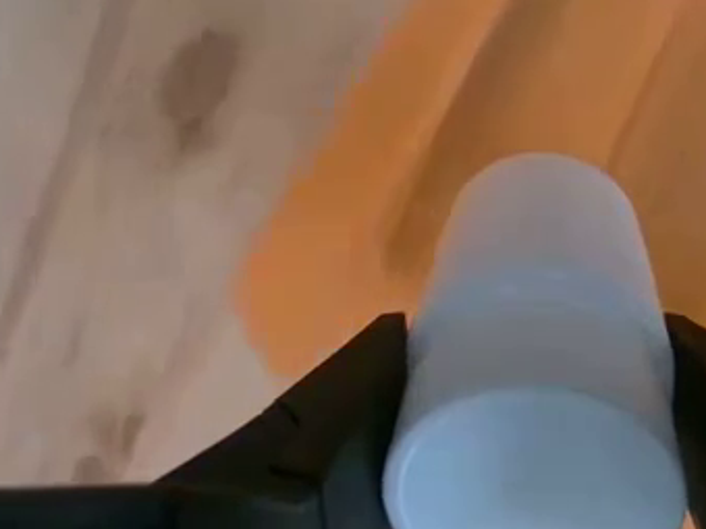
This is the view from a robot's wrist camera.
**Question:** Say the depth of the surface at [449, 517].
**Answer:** 8.1 cm

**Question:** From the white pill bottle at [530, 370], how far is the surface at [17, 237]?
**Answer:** 17.3 cm

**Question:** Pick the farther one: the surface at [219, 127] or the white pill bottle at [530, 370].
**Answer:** the surface at [219, 127]

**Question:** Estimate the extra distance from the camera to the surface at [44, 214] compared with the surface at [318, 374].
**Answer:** 11.8 cm

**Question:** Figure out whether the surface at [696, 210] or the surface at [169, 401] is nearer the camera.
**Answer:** the surface at [696, 210]

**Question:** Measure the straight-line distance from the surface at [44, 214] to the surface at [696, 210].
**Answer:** 17.8 cm

